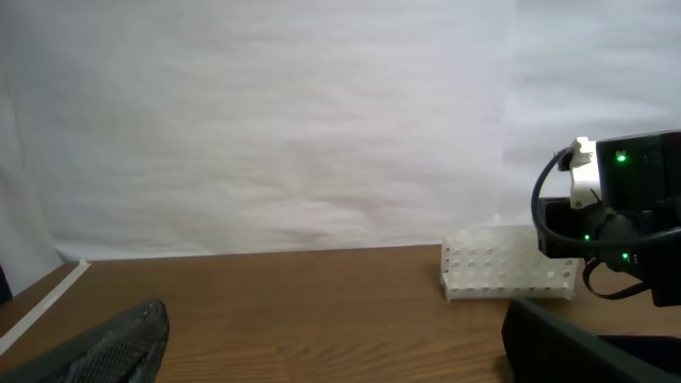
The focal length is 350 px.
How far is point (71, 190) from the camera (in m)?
0.680
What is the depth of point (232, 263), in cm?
66.4
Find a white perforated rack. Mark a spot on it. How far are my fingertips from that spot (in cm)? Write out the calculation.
Where the fingertips would meet: pixel (333, 320), depth ≈ 9.6 cm
White perforated rack: pixel (495, 266), depth ≈ 48.9 cm
Ahead = object depth − fingertip depth = 48.9 − 9.6 = 39.3 cm
Right of the fingertips ≈ 23.1 cm
Down from the fingertips ≈ 7.0 cm
Total distance = √(ahead² + right² + down²) = √(39.3² + 23.1² + 7.0²) = 46.1 cm
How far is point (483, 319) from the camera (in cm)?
46.5
